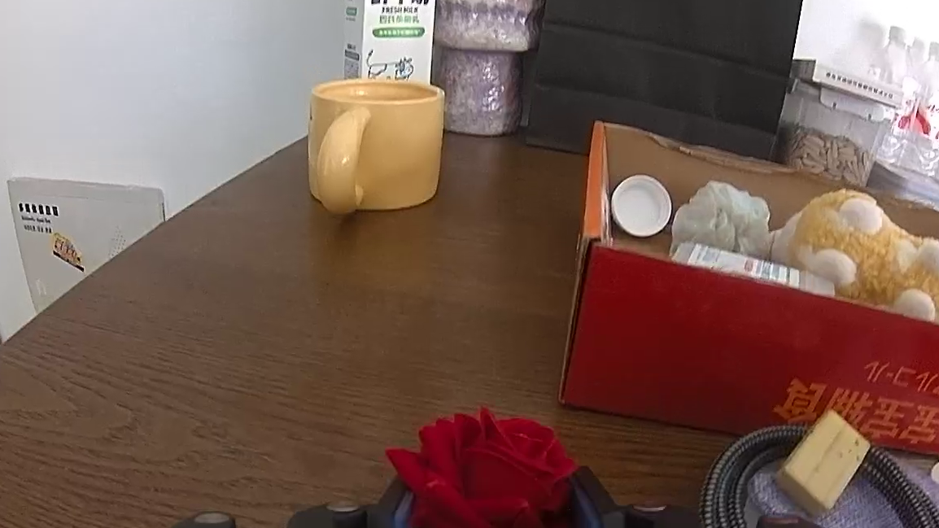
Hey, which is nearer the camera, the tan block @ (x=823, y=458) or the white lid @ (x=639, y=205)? tan block
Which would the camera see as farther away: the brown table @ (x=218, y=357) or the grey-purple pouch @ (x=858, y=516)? brown table
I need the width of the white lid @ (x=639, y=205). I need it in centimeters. 4.3
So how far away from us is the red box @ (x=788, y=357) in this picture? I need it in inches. 8.2
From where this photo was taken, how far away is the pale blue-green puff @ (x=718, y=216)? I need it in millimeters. 348
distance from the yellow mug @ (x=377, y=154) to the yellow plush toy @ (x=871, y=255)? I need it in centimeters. 30.0
